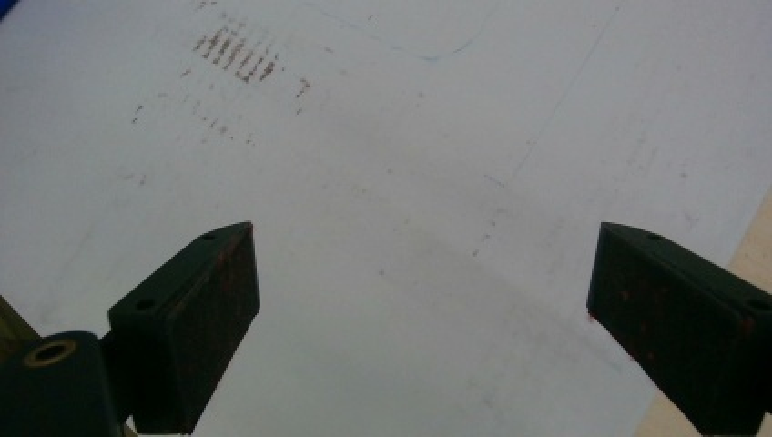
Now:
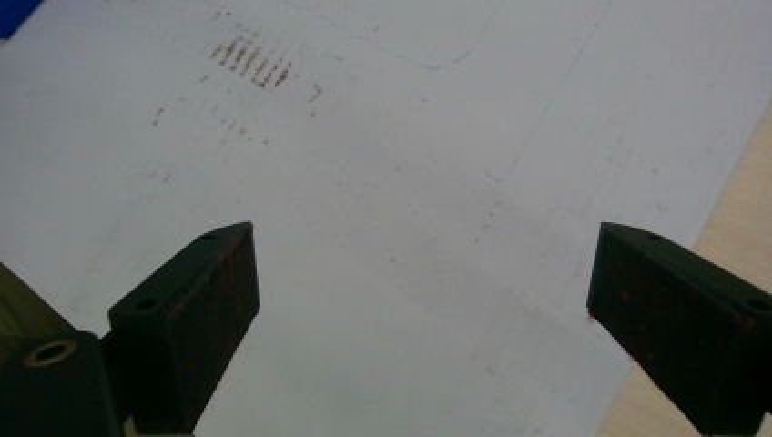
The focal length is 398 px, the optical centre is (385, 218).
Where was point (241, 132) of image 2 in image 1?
[223, 130]
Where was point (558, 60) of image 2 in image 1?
[572, 49]
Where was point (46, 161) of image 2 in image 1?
[22, 160]
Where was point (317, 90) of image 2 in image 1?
[305, 84]
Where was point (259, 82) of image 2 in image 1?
[243, 77]
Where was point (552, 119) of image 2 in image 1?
[564, 115]
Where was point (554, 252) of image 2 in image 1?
[564, 267]
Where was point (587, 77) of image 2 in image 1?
[605, 67]
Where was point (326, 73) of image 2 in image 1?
[315, 66]
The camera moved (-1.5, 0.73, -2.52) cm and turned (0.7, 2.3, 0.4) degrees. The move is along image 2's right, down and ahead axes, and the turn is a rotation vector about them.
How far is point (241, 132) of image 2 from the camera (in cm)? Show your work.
In image 1: (223, 130)
Lens distortion: small
Without the rotation = (223, 130) rotated by (-0.7, -2.3, -0.4) degrees = (204, 135)
Shift in x = 204 - 241 = -37 px
Pixels from centre = 204 - 385 = -181 px
Depth = (focal length * move right - pixels from centre * move ahead) / shift = (398 * (-1.5) - (-181) * (-2.52)) / (-37) = (-597 - 456.12) / (-37) = -1053.12 / (-37) = 28.5 cm
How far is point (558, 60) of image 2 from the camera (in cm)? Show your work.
In image 1: (572, 49)
Lens distortion: small
Without the rotation = (572, 49) rotated by (-0.7, -2.3, -0.4) degrees = (551, 56)
Shift in x = 551 - 558 = -7 px, too small to triangulate
Depth by eye ≈ 26.9 cm
